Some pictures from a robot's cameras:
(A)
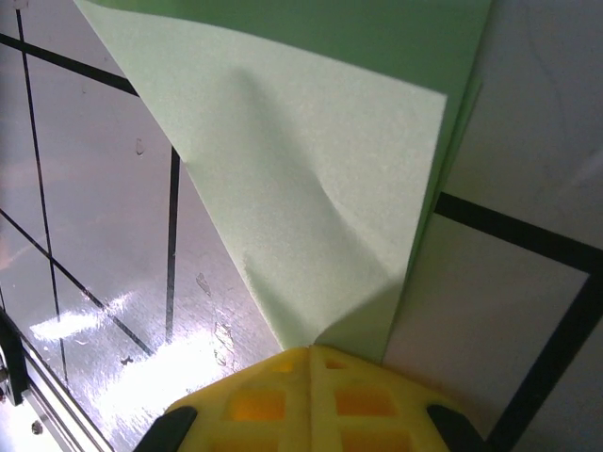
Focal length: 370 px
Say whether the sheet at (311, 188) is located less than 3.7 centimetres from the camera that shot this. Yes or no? no
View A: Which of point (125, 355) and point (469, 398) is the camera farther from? point (125, 355)
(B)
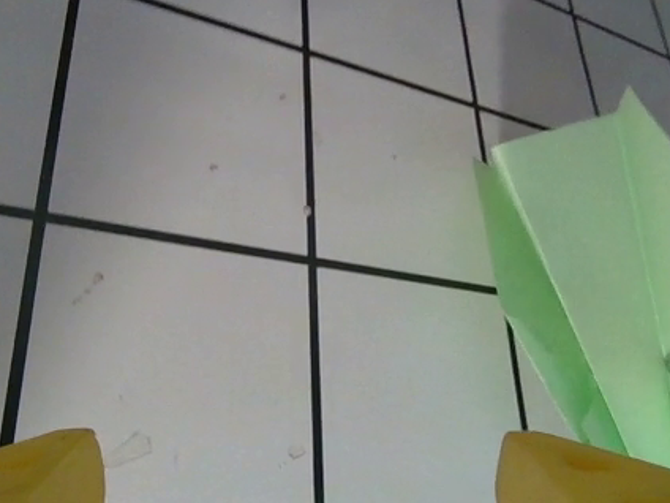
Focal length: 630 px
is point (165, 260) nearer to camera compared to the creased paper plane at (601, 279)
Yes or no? yes
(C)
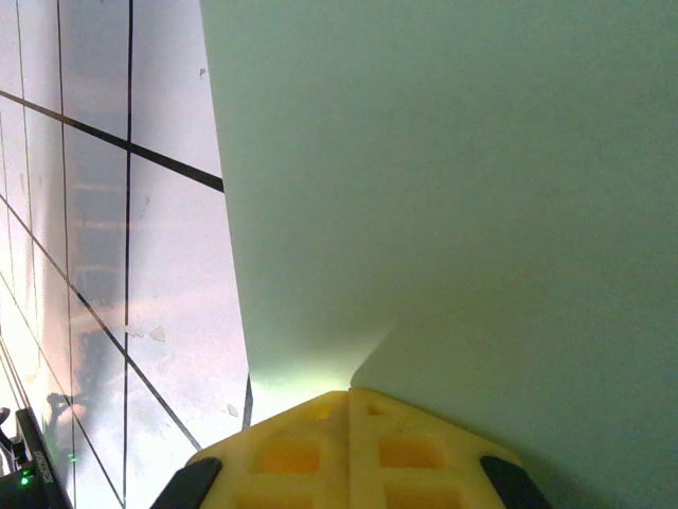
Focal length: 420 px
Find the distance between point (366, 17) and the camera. 7.9 centimetres
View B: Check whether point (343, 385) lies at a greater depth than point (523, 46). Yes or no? no
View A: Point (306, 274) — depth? 8.7 centimetres
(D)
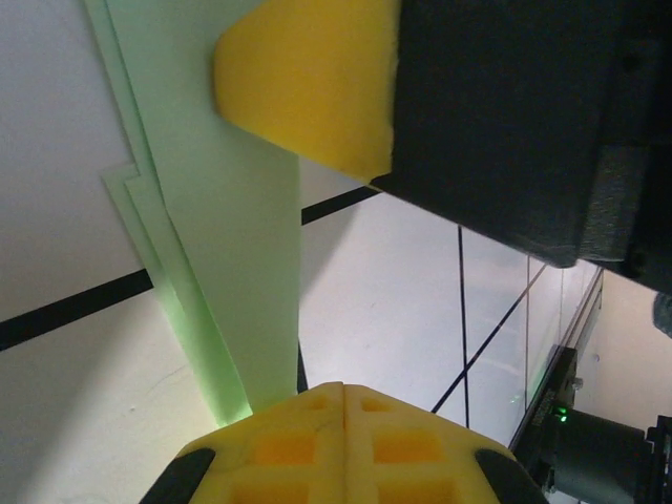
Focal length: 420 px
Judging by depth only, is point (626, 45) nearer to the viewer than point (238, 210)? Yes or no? yes
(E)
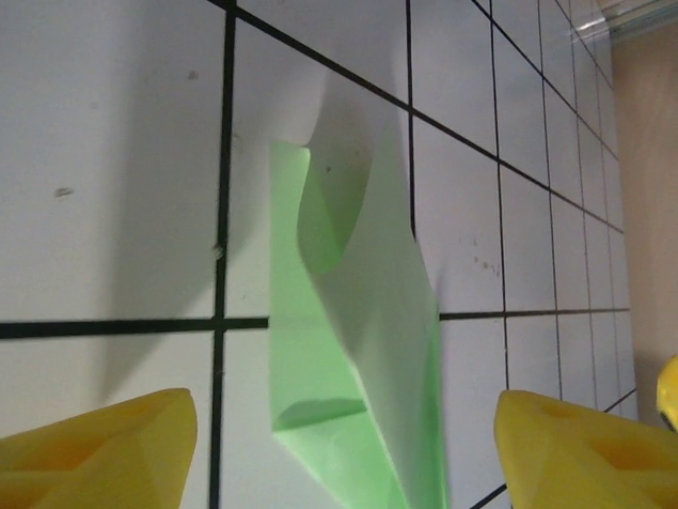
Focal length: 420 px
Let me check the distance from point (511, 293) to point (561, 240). 12.0 centimetres
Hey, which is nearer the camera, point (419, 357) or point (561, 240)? point (419, 357)
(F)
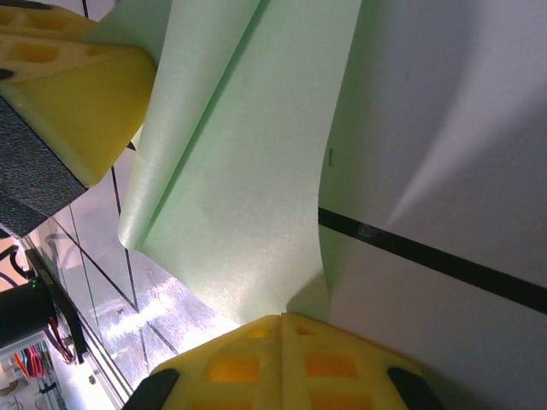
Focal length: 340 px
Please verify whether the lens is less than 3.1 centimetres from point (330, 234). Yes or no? no
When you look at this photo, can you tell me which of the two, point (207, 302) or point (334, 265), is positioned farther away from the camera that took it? point (207, 302)
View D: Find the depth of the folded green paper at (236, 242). 8.7 centimetres
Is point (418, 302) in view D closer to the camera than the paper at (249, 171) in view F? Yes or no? no
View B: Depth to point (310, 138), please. 26.2 centimetres
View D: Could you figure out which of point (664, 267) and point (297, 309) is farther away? point (297, 309)
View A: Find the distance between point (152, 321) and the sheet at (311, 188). 9.6 centimetres
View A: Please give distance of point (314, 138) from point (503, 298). 4.6 centimetres
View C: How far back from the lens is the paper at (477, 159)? 6.9 centimetres
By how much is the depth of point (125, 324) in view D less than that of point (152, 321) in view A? 7.0 centimetres
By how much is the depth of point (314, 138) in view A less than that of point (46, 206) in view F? 2.3 centimetres
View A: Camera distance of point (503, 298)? 6.3 centimetres
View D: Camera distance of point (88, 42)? 6.2 centimetres
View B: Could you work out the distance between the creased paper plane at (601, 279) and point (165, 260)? 16.7 centimetres
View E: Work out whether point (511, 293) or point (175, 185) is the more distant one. point (511, 293)
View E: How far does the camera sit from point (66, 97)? 9.9 centimetres
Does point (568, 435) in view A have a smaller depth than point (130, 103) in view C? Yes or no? yes
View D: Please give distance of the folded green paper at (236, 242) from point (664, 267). 7.9 centimetres
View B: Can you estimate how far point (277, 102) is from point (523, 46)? 18.2 centimetres
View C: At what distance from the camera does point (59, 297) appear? 28.8 centimetres
